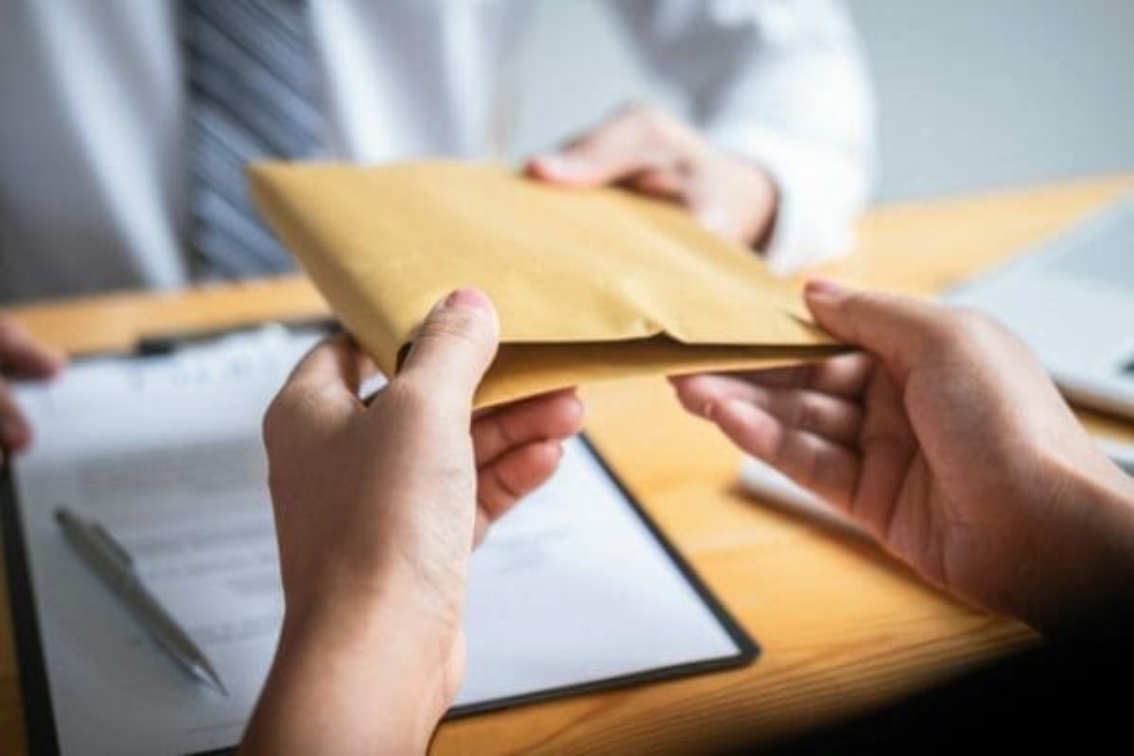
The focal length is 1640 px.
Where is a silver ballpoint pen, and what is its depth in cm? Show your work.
Location: (137, 596)
Edges: (61, 509), (223, 694)
Apparent span = sqrt((223 - 61)^2 + (694 - 509)^2) = 246 px
Physical span: about 11.0 cm
Distance from the camera = focal length * physical span / apparent span = 1640 * 11.0 / 246 = 73.3 cm
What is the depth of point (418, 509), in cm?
63.1
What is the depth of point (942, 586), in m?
0.760
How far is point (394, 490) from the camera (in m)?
0.631
